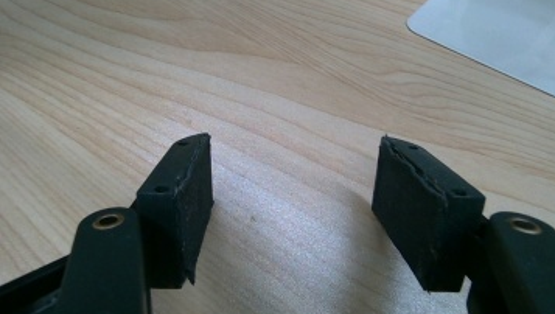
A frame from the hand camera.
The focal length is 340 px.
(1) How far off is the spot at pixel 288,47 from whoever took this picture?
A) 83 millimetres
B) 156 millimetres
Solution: B) 156 millimetres
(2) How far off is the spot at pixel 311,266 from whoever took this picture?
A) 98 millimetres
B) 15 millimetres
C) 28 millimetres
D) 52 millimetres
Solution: A) 98 millimetres
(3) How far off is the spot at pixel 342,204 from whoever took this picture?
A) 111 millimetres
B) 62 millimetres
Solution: A) 111 millimetres
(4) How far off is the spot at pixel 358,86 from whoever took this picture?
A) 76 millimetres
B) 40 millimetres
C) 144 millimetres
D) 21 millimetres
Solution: C) 144 millimetres
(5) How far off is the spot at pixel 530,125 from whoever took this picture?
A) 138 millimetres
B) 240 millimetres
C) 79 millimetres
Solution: A) 138 millimetres
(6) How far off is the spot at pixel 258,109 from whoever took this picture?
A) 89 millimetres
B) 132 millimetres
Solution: B) 132 millimetres
